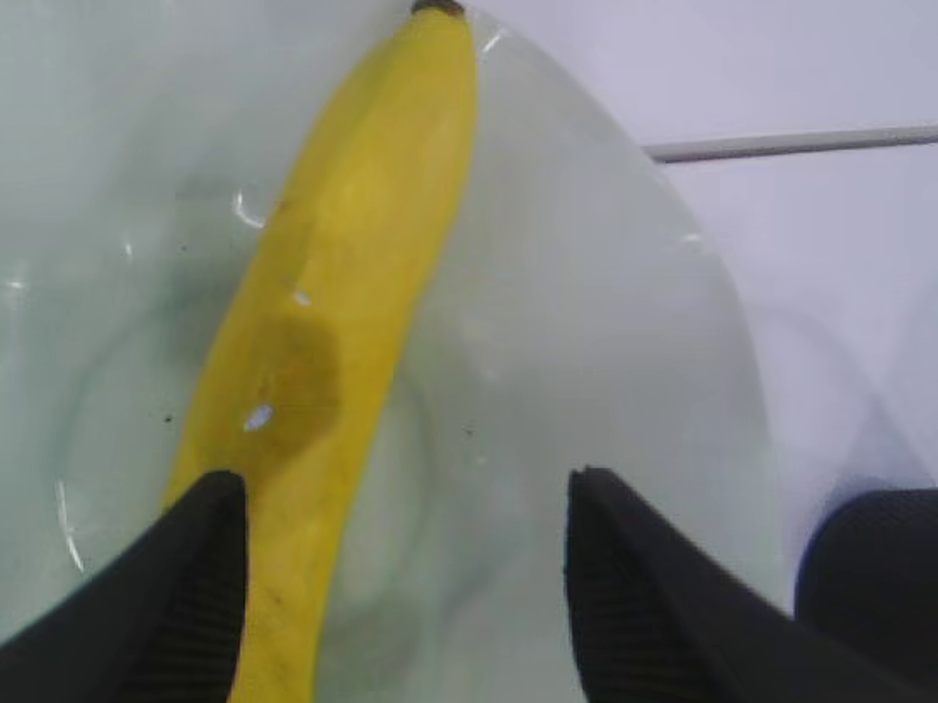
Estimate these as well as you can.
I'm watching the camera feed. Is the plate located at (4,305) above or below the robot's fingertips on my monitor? above
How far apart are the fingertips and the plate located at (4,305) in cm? 11.6
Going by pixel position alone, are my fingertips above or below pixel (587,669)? above
